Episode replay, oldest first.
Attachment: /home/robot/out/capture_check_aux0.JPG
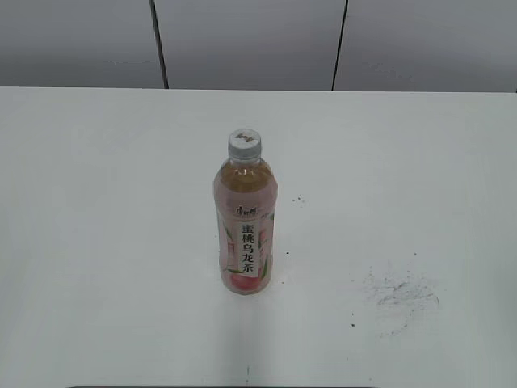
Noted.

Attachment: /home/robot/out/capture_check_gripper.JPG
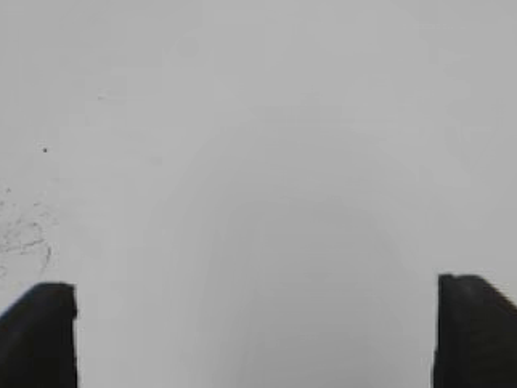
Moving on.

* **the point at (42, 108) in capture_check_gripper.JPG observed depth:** 44.9 centimeters
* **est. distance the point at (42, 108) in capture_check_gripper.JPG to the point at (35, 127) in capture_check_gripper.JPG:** 1.4 centimeters
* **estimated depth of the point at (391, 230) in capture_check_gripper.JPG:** 40.8 centimeters
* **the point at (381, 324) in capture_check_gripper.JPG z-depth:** 37.8 centimeters
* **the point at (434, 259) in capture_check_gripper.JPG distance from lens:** 39.9 centimeters
